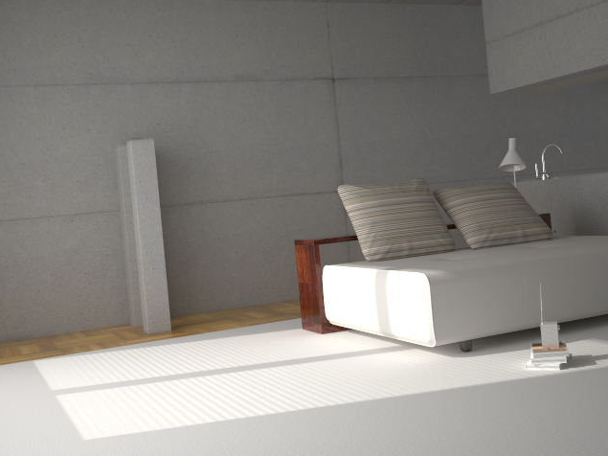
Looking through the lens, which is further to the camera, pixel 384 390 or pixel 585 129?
pixel 585 129

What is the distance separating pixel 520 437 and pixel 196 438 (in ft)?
4.73

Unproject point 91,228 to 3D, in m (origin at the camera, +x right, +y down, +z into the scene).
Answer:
(-2.00, 0.00, 8.18)

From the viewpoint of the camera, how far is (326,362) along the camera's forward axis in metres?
5.32

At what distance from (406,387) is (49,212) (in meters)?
4.74

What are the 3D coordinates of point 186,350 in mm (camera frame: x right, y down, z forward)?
(-863, 898, 6375)

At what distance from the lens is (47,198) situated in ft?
26.3

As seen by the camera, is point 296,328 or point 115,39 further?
point 115,39

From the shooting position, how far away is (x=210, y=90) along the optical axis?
8.61 metres

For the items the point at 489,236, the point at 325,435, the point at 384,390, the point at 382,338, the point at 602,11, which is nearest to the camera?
the point at 325,435

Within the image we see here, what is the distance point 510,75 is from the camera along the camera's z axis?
846cm

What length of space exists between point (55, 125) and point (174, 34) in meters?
1.47

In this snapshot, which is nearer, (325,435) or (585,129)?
(325,435)

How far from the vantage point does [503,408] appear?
3.79 m

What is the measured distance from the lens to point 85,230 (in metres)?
8.16

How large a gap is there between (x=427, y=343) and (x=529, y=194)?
380cm

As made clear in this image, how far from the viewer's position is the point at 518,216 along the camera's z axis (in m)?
6.69

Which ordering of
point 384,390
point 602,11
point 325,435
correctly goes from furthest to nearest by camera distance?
point 602,11
point 384,390
point 325,435

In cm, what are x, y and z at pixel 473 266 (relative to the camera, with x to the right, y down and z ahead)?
(104, 24, 517)

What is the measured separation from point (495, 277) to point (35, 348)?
13.4ft

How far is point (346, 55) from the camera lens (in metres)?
9.18

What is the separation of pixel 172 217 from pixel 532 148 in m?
4.47

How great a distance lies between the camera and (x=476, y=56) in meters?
9.81
